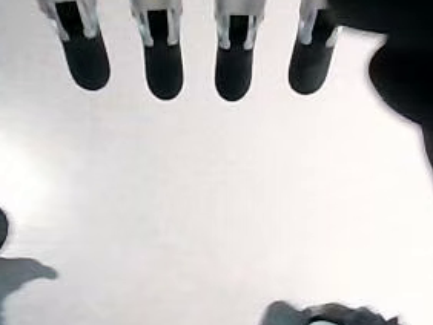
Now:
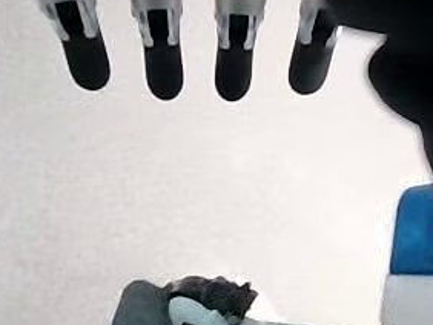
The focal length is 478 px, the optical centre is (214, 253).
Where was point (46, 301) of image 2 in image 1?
[203, 314]
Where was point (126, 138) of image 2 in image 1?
[279, 170]
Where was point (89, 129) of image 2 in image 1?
[247, 161]
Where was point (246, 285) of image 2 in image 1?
[394, 320]
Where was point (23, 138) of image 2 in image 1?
[193, 169]
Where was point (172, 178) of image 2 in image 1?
[319, 208]
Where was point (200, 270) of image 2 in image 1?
[336, 298]
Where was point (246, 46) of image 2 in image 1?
on the gripper
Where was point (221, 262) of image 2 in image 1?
[362, 292]
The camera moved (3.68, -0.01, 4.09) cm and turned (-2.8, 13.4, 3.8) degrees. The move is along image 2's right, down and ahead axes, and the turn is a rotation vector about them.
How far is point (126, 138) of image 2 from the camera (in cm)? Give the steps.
Match in image 1: (279, 170)
Lens distortion: small
Without the rotation = (279, 170) rotated by (2.8, -13.4, -3.8) degrees = (160, 145)
Parallax in x = 160 − 126 = 34 px
Pixels from centre = 160 − 214 = -54 px
Depth = (focal length × move right − pixels from centre × move ahead) / parallax = (478 × 3.68 − (-54) × 4.09) / 34 = (1759.04 − (-220.86)) / 34 = 1979.9 / 34 = 58.2 cm
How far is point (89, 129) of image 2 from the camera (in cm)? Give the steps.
Match in image 1: (247, 161)
Lens distortion: small
Without the rotation = (247, 161) rotated by (2.8, -13.4, -3.8) degrees = (127, 137)
Parallax in x = 127 − 89 = 38 px
Pixels from centre = 127 − 214 = -87 px
Depth = (focal length × move right − pixels from centre × move ahead) / parallax = (478 × 3.68 − (-87) × 4.09) / 38 = (1759.04 − (-355.83)) / 38 = 2114.87 / 38 = 55.7 cm
